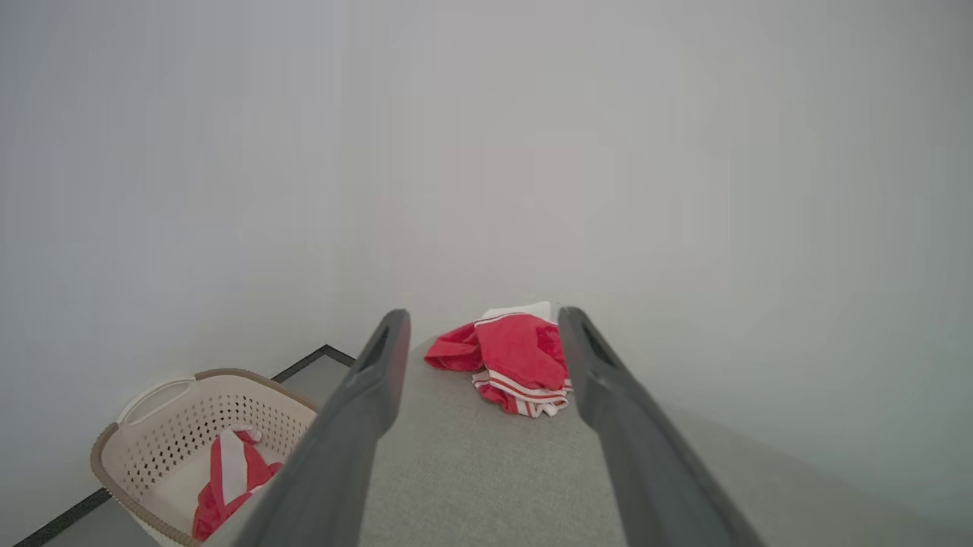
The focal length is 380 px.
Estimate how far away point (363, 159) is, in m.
0.705
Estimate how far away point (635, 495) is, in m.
0.062
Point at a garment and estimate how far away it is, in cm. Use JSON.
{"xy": [505, 348], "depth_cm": 39.2}
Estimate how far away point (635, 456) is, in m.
0.064
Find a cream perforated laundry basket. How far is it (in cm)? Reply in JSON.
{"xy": [150, 450], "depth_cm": 52.6}
